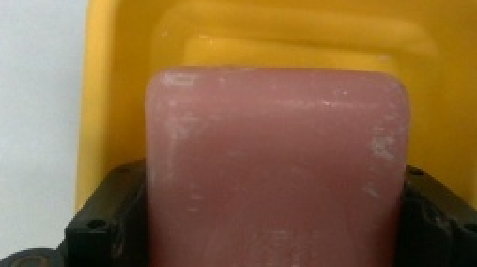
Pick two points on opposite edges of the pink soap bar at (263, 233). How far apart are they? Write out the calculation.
Real size ≈ 4.4 cm
Endpoints: (151, 233), (395, 233)
Size in the image = 395 - 151 = 244 px
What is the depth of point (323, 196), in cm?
6.9
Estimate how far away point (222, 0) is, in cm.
9.7
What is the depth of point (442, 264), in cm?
6.5
